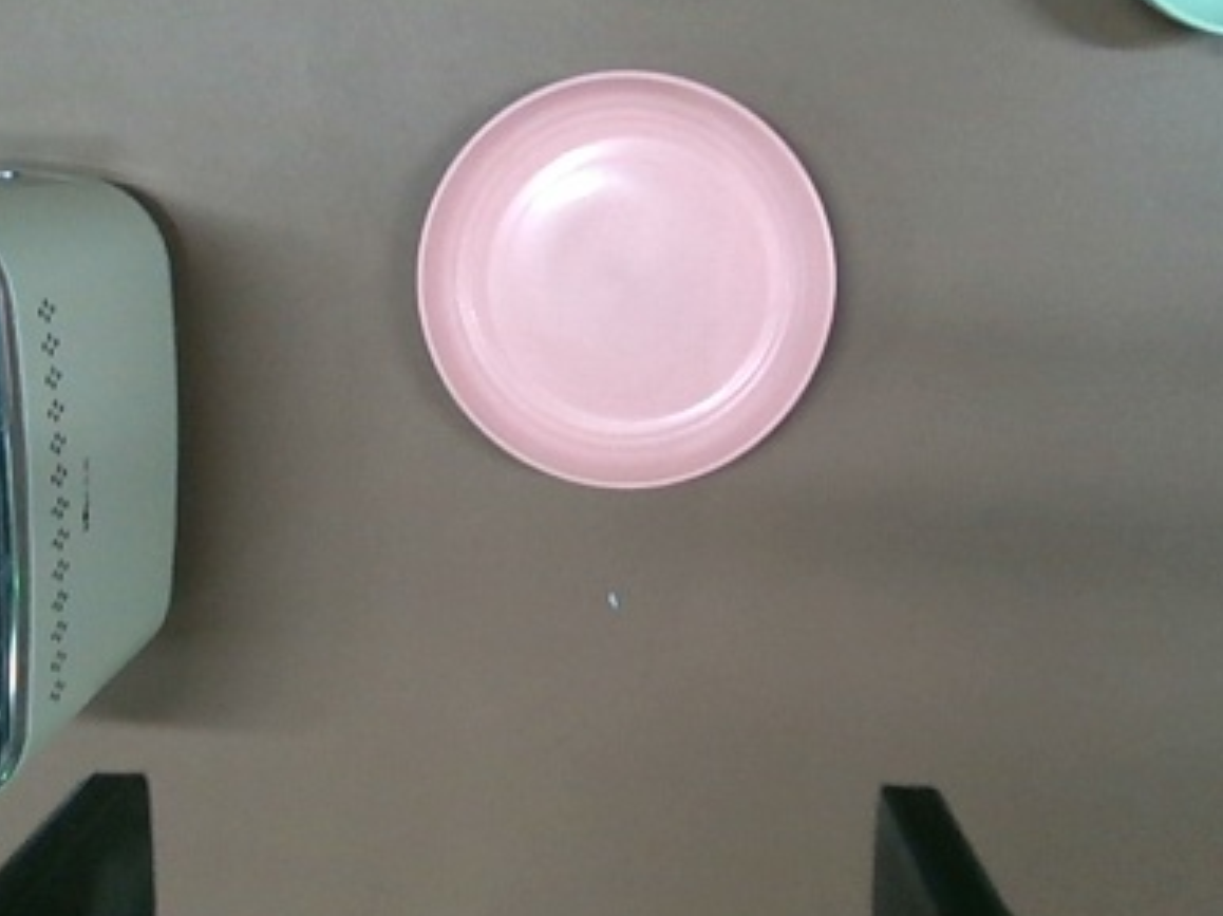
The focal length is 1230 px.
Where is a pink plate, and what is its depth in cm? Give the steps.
Pixel: (628, 261)
Opposite edges: (419, 280), (834, 280)
Size in the image = 834 − 419 = 415 px
Actual size ≈ 20.1 cm
Depth = focal length × actual size ÷ size in the image = 1230 × 20.1 ÷ 415 = 59.6 cm
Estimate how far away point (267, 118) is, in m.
0.598
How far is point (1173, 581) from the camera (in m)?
0.615
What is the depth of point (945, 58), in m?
0.576
